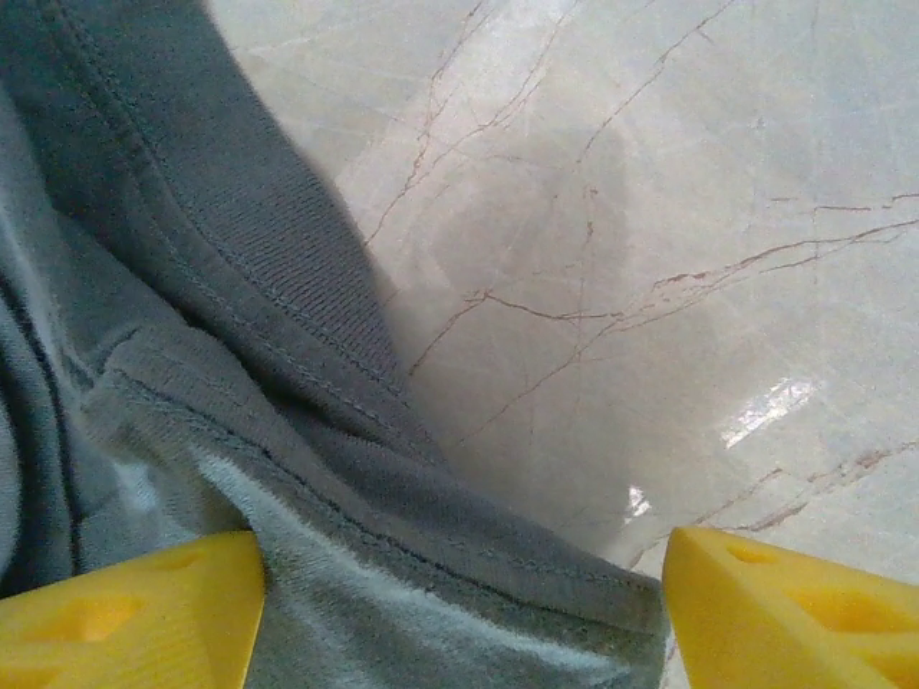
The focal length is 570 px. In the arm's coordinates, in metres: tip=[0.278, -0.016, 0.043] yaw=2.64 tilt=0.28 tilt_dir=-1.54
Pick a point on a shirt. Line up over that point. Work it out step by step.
Shirt: pixel (431, 546)
Going straight down, the gripper lands at: (461, 559)
Gap right in the image ≈ -0.003 m
Gap up in the image ≈ 0.006 m
Image right, in the arm's axes = (cos(yaw), sin(yaw)) = (cos(2.64), sin(2.64)) = (-0.877, 0.481)
Image up, in the arm's axes = (-sin(yaw), cos(yaw)) = (-0.481, -0.877)
Move = gap right × image right + gap up × image up = -0.003 × (-0.877, 0.481) + 0.006 × (-0.481, -0.877) = (0.000, -0.007) m
Target = tip + move = (0.278, -0.016) + (0.000, -0.007) = (0.278, -0.023) m
Distance to move = √(0.000² + (-0.007)²) = 0.007 m
Lined up before moving (within 0.02 m)? 0.007 < 0.02, so yes
